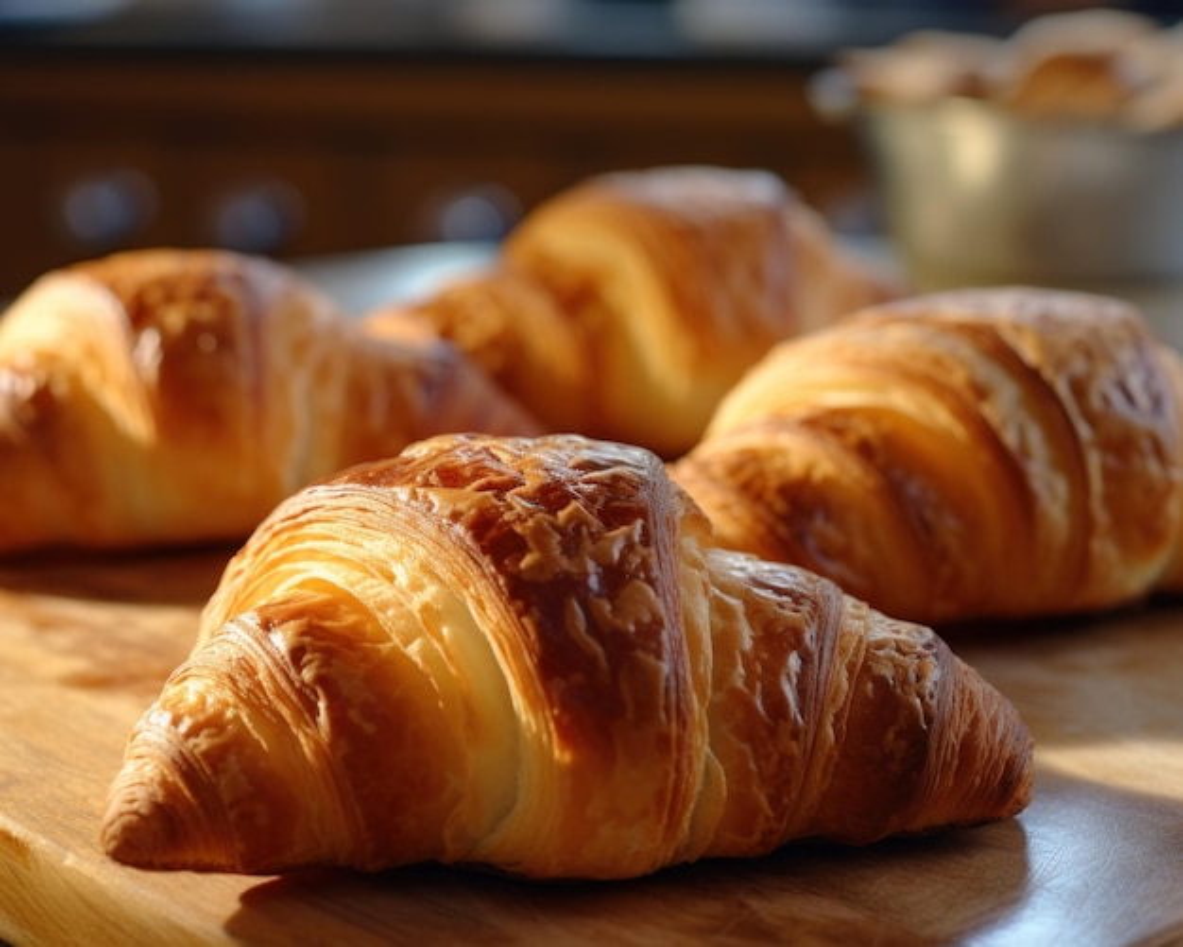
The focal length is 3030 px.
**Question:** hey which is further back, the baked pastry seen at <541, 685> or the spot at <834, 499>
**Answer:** spot at <834, 499>

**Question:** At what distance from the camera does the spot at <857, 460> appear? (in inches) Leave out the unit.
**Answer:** 24

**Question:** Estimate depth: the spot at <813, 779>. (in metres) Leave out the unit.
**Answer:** 0.49

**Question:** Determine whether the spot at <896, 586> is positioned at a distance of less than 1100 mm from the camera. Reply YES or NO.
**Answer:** YES

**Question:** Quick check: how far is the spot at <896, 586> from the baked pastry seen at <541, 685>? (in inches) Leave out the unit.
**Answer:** 6

